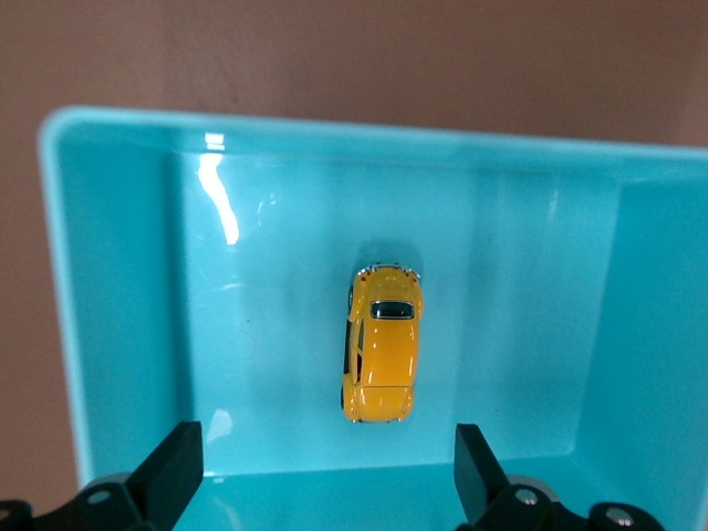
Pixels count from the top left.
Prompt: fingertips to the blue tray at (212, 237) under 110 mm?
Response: No.

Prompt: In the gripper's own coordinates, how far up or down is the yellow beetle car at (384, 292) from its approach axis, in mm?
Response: 41 mm up in the wrist view.

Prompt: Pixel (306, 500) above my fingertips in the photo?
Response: No.

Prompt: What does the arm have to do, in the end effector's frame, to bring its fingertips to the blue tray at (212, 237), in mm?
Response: Move the gripper 77 mm left, 74 mm up and 100 mm forward.

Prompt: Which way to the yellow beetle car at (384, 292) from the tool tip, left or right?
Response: Hmm, right.

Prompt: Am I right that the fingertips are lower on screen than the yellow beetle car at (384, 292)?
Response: Yes.

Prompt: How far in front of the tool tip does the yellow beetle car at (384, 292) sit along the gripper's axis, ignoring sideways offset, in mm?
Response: Roughly 91 mm.

